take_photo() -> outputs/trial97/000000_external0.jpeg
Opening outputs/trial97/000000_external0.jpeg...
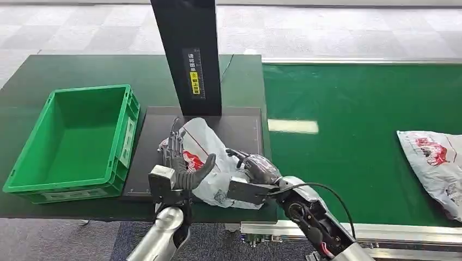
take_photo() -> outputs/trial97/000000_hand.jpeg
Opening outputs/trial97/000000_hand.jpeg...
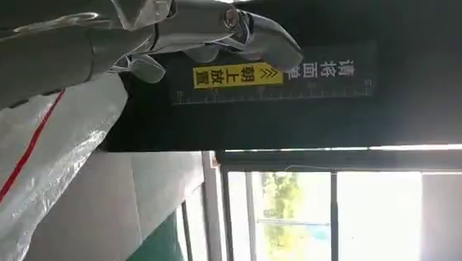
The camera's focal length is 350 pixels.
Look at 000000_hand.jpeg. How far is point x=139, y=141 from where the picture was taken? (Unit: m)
about 0.365 metres
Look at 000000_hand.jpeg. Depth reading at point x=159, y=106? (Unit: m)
about 0.355 metres
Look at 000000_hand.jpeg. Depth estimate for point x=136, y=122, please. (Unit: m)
about 0.363 metres
